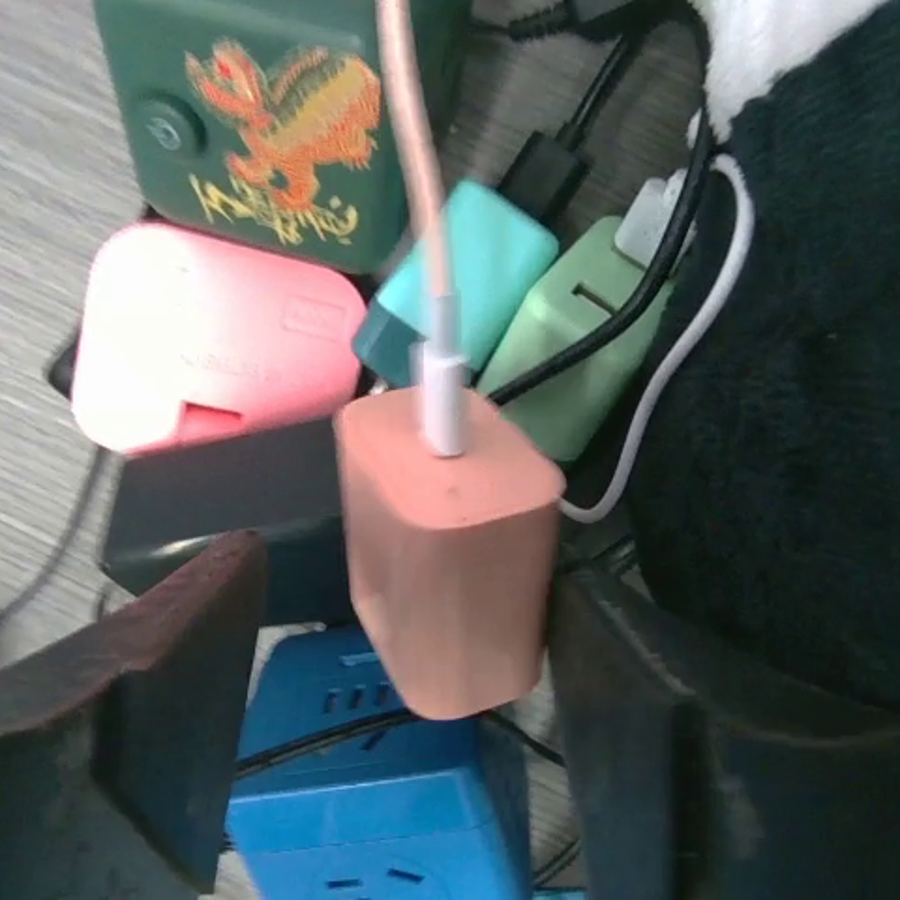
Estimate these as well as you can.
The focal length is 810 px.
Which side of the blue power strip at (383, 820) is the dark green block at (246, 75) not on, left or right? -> Right.
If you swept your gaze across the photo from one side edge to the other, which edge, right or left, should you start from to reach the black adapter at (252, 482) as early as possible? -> Left.
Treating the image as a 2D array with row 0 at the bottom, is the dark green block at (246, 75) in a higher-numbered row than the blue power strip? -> Yes.
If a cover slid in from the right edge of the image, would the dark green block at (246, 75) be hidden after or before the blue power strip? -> After.
